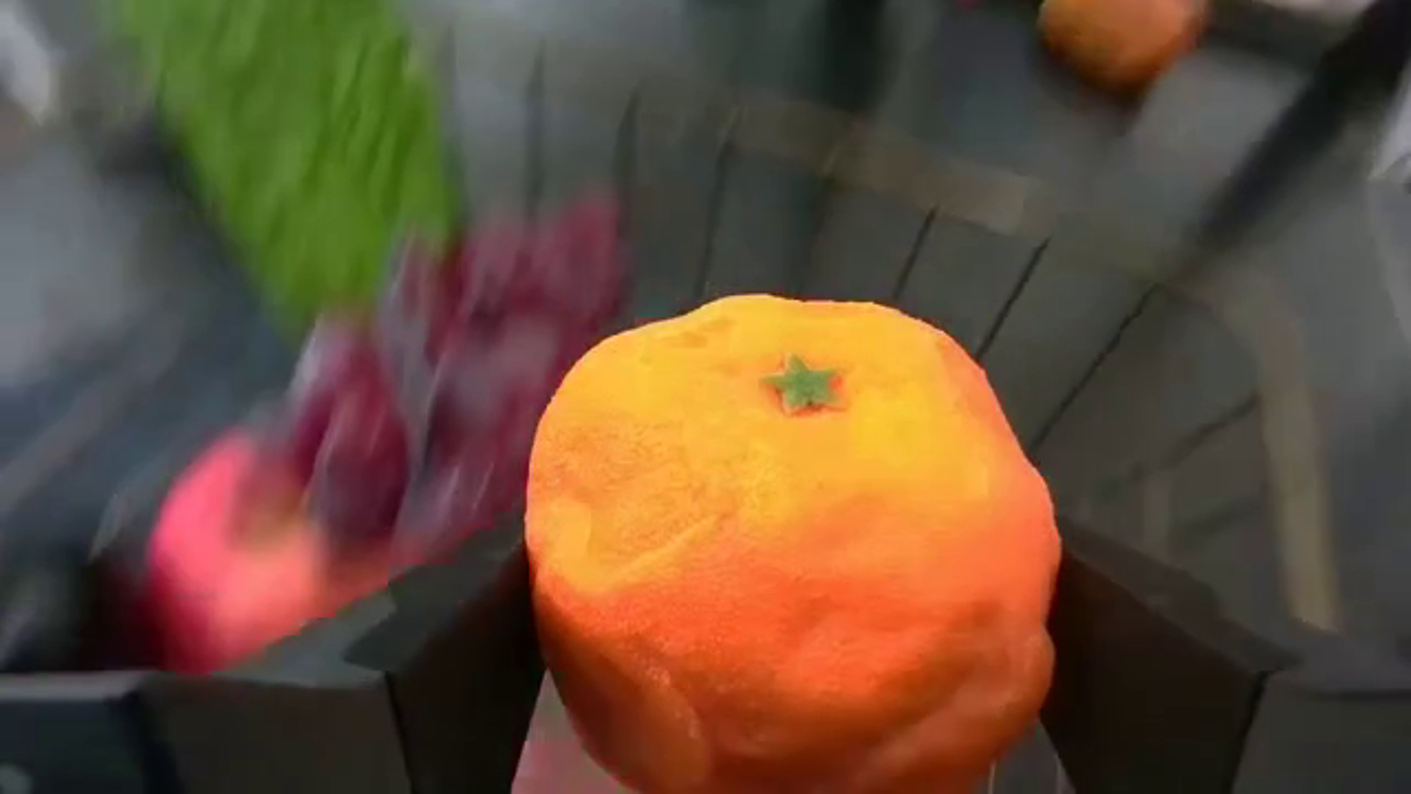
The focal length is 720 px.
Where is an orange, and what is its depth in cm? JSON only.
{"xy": [794, 541], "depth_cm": 7.1}
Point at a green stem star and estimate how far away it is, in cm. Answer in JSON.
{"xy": [805, 384], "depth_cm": 8.4}
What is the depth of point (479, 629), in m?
0.074
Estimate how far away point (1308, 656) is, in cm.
6.1
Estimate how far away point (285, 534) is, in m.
0.167
